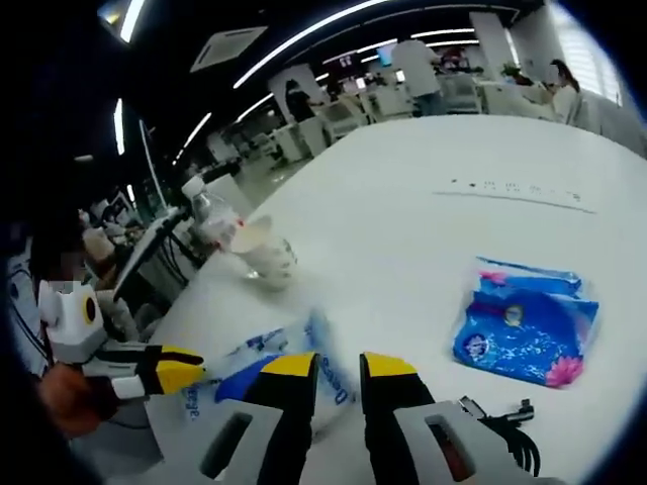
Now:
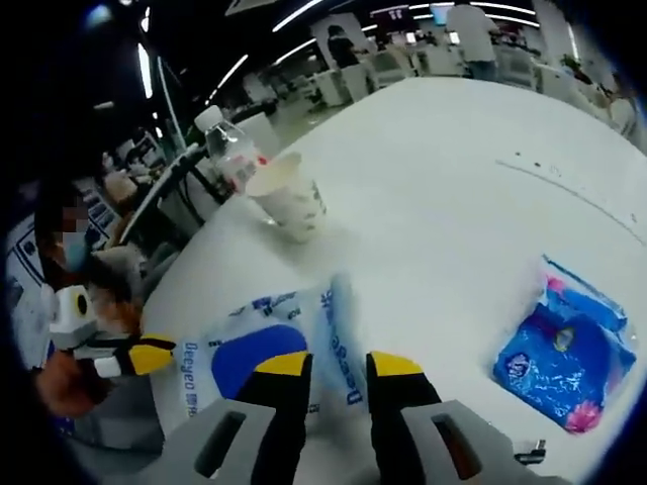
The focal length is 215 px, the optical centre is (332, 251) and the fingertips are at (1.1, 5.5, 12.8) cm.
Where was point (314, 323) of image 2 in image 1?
[301, 349]
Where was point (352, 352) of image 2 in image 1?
[336, 366]
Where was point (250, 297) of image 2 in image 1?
[243, 338]
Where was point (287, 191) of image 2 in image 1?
[264, 247]
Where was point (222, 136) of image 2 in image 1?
[206, 203]
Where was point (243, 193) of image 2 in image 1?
[228, 251]
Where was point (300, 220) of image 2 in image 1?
[278, 269]
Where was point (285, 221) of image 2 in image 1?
[266, 273]
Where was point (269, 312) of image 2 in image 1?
[262, 348]
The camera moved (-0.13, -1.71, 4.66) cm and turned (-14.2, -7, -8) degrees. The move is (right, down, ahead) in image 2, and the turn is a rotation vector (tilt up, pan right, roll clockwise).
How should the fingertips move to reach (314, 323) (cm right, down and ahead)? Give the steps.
Same point in image 1: (301, 349)
Lens distortion: too large to triangulate
Estimated depth ≈ 15.9 cm
Right of the camera ≈ -1.4 cm
Down from the camera ≈ 5.6 cm
Offset = (right, down, depth) - fingertips = (-1.4, 5.6, 15.9) - (1.1, 5.5, 12.8) = (-2.5, 0.1, 3.1) cm
Between the fingers? no
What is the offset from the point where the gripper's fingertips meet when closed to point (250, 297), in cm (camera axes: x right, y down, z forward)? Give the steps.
Same point in image 1: (243, 338)
Lens distortion: too large to triangulate
Estimated depth ≈ 22.3 cm
Right of the camera ≈ -9.2 cm
Down from the camera ≈ 5.1 cm
Offset = (right, down, depth) - fingertips = (-9.2, 5.1, 22.3) - (1.1, 5.5, 12.8) = (-10.3, -0.4, 9.5) cm
Between the fingers? no
